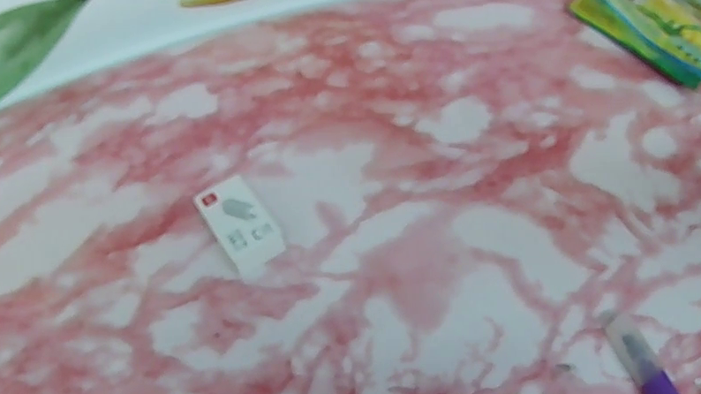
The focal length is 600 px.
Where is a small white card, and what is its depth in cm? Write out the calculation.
Position in the image: (242, 224)
Endpoints: (217, 241), (265, 208)
Apparent size = √((265 − 217)² + (241 − 208)²) = 58 px
Actual size ≈ 3.1 cm
Distance = focal length × actual size ÷ apparent size = 600 × 3.1 ÷ 58 = 32.1 cm
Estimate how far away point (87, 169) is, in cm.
37.8
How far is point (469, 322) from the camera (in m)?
0.289
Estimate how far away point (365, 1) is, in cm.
46.3
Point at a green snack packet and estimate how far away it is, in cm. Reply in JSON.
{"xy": [685, 30], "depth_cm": 38.0}
